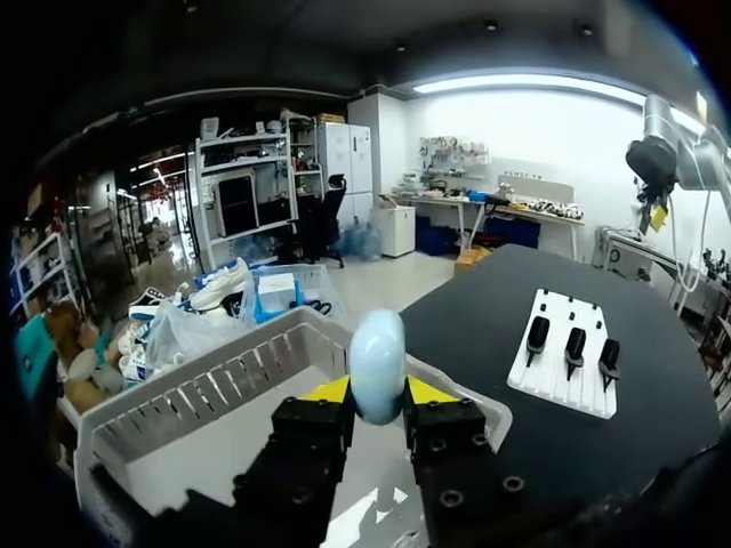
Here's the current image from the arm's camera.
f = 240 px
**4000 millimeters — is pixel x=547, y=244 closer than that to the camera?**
Yes

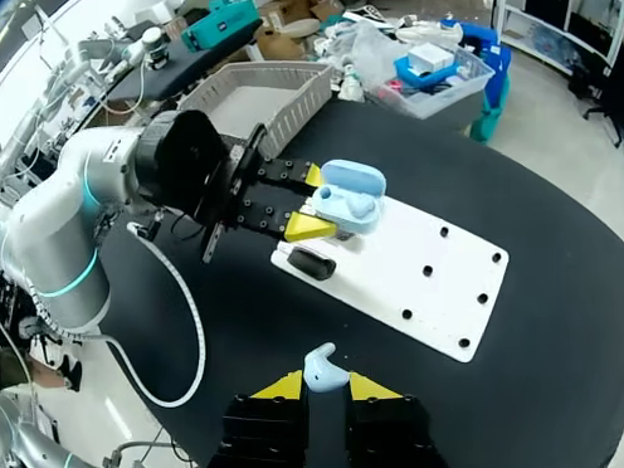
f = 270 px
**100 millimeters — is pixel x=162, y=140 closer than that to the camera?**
No

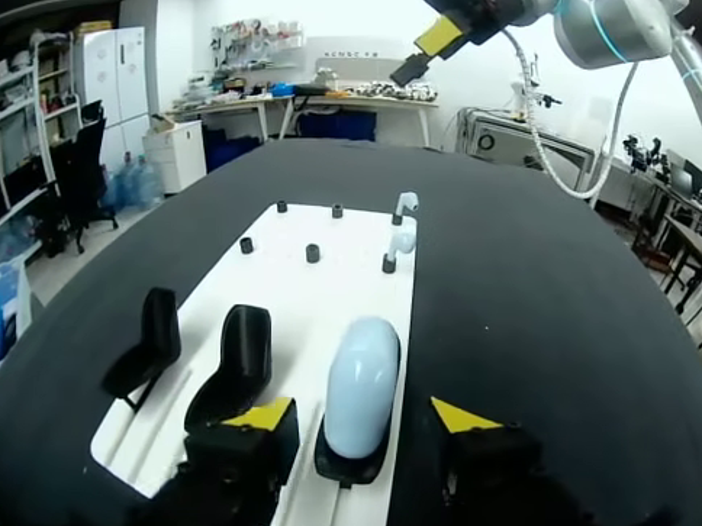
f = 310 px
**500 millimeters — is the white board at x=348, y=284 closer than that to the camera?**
Yes

